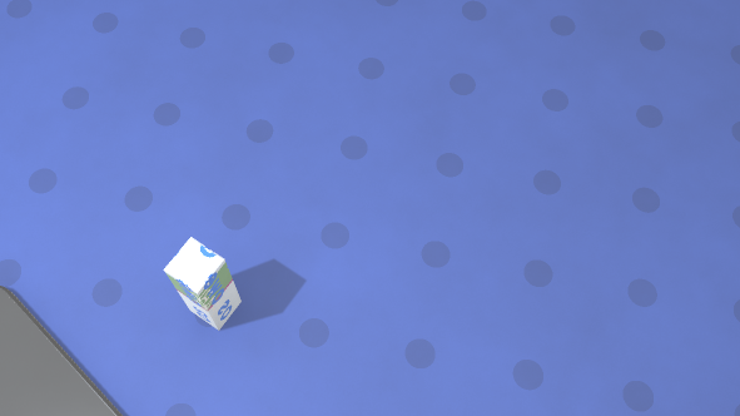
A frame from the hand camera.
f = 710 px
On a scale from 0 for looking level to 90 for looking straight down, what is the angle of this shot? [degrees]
65°
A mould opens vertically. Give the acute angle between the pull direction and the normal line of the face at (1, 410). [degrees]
0°
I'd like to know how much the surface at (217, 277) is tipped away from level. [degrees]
89°
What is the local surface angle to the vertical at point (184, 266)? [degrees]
90°
